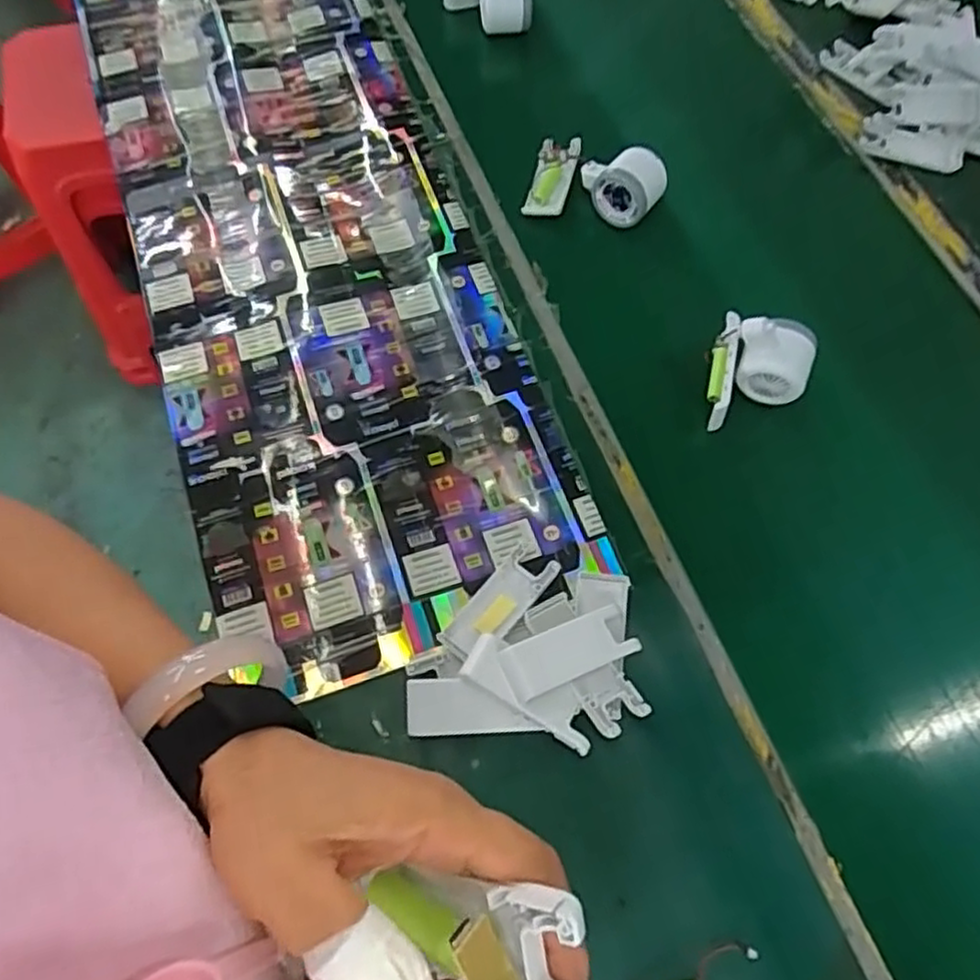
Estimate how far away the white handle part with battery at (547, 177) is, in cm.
73.6
